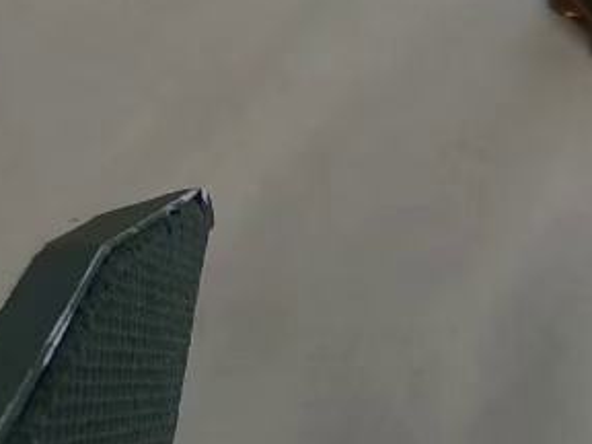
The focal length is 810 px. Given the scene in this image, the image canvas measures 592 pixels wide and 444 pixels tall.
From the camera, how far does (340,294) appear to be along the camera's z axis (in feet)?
0.56

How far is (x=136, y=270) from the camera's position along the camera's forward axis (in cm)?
8.3

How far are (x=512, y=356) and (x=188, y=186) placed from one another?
7.8cm

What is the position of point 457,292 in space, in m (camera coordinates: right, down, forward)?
(0.035, 0.015, 0.174)

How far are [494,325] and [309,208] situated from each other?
0.156 ft

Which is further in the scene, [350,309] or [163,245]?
[350,309]

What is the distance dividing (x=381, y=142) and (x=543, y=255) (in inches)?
1.83

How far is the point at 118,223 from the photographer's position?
8.9 centimetres

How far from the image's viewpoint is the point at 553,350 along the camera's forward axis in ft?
0.55

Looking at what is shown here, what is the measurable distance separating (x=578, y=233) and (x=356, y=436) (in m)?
0.07

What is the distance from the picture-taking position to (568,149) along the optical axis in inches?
7.78

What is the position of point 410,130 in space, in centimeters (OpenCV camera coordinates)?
(2.8, -2.2, 19.6)

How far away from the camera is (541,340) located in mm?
169

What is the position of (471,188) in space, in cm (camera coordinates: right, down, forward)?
(4.1, -0.8, 18.9)

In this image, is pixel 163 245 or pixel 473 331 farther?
pixel 473 331

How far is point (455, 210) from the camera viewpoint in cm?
18.5

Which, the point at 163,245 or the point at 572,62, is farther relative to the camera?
the point at 572,62

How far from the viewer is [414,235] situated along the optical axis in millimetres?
181

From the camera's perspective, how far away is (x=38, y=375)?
0.07m

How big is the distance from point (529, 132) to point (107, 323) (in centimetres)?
14.8
